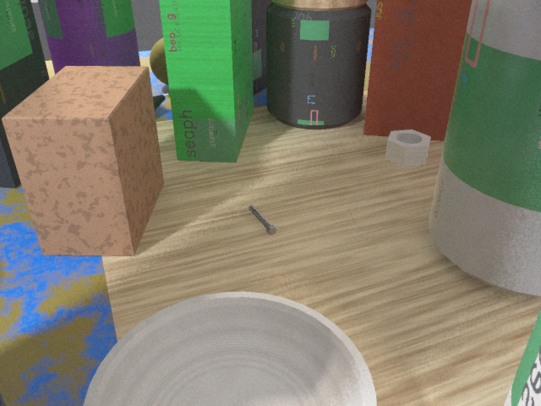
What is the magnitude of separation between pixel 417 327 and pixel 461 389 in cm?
3.1

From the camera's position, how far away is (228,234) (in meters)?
0.259

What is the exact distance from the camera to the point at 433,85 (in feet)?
1.098

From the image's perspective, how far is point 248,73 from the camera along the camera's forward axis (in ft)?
1.175

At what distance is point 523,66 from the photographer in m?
0.175

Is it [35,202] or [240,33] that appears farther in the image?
[240,33]

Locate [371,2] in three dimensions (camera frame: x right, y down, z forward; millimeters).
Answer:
(817, -1624, 4083)

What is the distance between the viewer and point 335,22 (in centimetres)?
32.6

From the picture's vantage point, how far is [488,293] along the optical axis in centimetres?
22.2

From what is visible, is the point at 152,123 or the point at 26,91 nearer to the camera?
the point at 152,123

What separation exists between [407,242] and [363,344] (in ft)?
0.243

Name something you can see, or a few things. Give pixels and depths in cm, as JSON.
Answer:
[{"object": "bolt", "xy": [263, 221], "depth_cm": 26.3}, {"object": "nut", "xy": [406, 150], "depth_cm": 31.5}]

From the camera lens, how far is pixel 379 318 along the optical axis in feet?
0.685

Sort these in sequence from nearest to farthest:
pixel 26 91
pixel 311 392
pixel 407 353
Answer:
pixel 311 392
pixel 407 353
pixel 26 91

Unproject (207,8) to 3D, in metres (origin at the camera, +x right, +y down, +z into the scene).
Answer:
(-0.035, -0.106, 0.277)

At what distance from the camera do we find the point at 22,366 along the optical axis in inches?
7.44

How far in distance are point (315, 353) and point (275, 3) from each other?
0.249 m

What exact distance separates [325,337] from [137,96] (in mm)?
147
